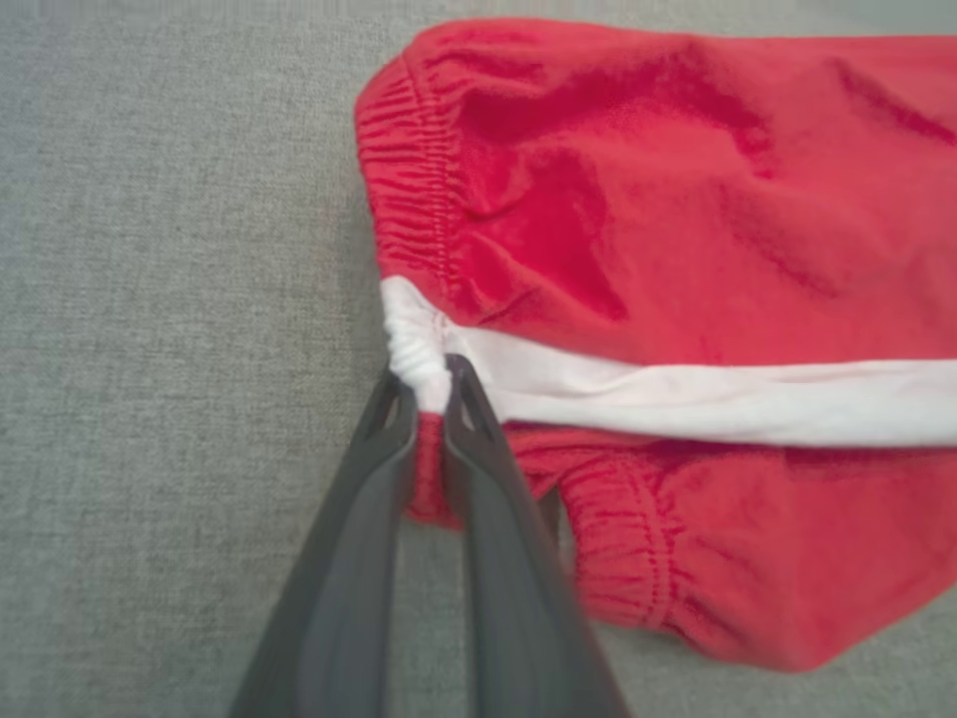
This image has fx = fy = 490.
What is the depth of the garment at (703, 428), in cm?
11.2
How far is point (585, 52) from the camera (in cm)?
11.0
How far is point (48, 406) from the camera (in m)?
0.105
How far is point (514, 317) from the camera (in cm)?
10.5
